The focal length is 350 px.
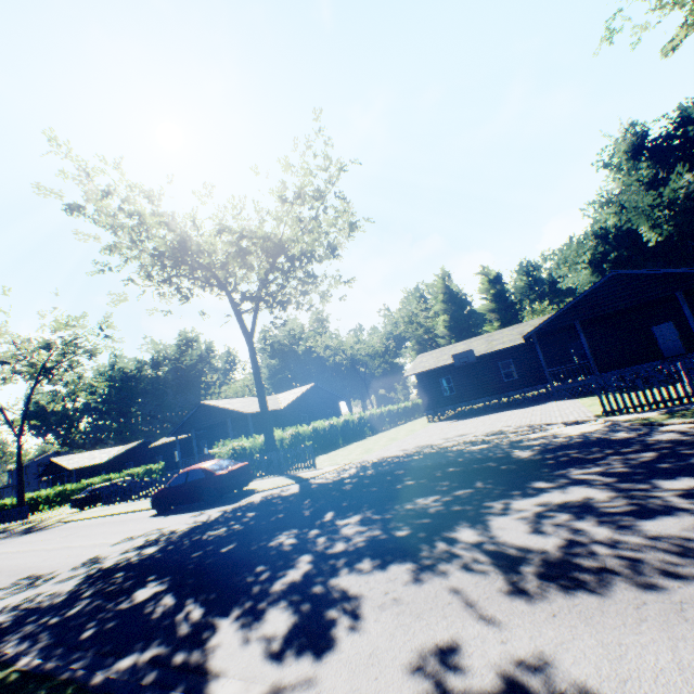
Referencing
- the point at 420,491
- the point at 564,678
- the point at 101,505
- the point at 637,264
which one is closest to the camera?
the point at 564,678

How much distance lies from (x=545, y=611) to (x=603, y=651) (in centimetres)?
59

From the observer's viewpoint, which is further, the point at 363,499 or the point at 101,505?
the point at 101,505

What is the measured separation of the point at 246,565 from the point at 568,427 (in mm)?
10792

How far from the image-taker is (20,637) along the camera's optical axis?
540cm

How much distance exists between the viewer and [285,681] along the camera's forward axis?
301cm

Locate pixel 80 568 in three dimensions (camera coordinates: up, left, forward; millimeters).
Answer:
(-5602, 6725, 8766)

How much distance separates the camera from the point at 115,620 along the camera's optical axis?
512 cm

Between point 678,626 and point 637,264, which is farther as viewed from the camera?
point 637,264

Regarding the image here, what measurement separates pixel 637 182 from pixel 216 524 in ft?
148

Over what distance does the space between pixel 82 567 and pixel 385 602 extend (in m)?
9.13

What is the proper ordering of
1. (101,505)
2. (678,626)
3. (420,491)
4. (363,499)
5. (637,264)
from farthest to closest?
(637,264), (101,505), (363,499), (420,491), (678,626)

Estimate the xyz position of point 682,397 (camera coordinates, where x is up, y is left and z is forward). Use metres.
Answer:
(-1.56, -10.37, 10.72)

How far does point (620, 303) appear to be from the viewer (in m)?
20.6

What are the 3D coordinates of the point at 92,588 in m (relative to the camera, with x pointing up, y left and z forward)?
(-4.82, 5.08, 6.93)

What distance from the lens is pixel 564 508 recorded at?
518cm

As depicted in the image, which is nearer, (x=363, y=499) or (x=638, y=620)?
(x=638, y=620)

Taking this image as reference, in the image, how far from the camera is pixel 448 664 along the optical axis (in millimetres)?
2756

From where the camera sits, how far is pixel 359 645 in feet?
10.6

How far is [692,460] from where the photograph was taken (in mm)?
5840

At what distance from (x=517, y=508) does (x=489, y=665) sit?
11.3ft

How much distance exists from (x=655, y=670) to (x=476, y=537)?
8.92ft

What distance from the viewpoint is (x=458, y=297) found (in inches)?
2451
